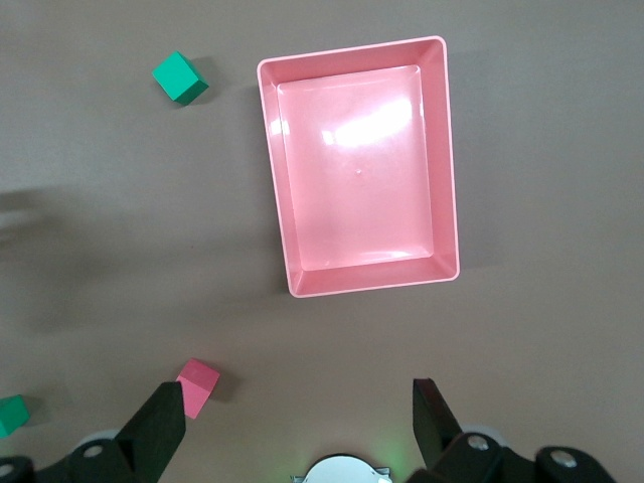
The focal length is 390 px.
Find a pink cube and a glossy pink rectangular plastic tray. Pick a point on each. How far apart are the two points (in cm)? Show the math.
Pink cube: pixel (197, 377), depth ≈ 65.6 cm
Glossy pink rectangular plastic tray: pixel (356, 118), depth ≈ 59.7 cm
Offset across the image ≈ 49.6 cm
Depth offset = 65.6 - 59.7 = 5.9 cm
Straight-line distance = √(offset across the image² + depth offset²) = √(49.6² + 5.9²) = 49.9 cm
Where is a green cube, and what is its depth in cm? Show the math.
Position in the image: (177, 75)
Opposite edges: (166, 91), (193, 67)
Size in pixels = √((193 - 166)² + (91 - 67)²) = 36 px
True size ≈ 5.2 cm
Depth = focal length × true size / size in pixels = 390 × 5.2 / 36 = 56.3 cm
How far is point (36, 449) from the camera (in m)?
0.738
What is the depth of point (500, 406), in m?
0.698
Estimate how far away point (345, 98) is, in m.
0.591
